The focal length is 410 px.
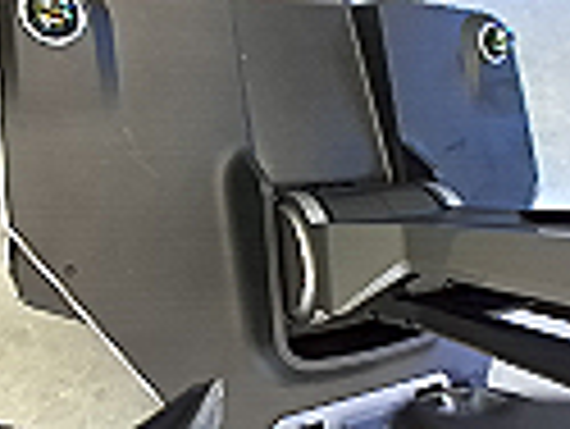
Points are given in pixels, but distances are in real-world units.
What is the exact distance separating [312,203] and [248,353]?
159 mm

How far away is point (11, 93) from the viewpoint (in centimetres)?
36.1

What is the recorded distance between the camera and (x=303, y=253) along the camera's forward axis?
1.163 ft

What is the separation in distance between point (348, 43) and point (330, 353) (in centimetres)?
39.0

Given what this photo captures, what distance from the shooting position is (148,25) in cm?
41.0

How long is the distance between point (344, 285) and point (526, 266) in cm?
13.4

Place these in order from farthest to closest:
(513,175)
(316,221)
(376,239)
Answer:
(513,175)
(316,221)
(376,239)

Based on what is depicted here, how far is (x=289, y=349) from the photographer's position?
15.54 inches

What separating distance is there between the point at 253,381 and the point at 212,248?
5.25 inches

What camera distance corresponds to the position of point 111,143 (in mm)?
388

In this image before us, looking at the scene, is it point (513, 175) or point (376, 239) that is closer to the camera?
point (376, 239)

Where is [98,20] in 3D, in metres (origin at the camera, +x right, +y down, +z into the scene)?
(-0.178, -0.185, 0.390)

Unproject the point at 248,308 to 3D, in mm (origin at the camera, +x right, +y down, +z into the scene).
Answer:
(-35, 91, 400)

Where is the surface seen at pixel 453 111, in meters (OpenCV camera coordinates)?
(0.222, -0.136, 0.549)

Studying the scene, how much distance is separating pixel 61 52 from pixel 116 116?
0.240 ft

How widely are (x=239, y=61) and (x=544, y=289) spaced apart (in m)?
0.35

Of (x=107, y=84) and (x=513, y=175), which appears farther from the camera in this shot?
(x=513, y=175)

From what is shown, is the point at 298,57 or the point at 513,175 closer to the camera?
the point at 298,57

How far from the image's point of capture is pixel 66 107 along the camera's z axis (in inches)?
14.85

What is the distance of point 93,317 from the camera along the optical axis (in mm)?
364

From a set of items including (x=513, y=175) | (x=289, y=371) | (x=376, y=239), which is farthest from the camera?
(x=513, y=175)

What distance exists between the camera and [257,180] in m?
0.39

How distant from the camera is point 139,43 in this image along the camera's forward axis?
406 mm
